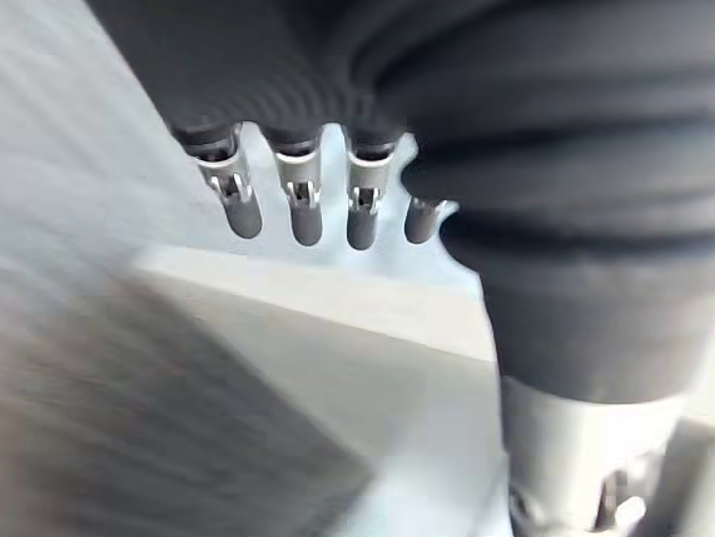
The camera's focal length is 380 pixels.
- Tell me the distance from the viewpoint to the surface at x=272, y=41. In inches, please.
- roughly 2.6 in
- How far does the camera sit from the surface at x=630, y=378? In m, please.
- roughly 0.069 m
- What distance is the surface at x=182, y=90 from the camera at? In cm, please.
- roughly 8.1 cm
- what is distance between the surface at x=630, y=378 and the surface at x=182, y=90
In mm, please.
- roughly 104 mm
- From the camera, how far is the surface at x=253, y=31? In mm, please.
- roughly 65 mm
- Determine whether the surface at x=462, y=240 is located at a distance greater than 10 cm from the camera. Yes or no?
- no
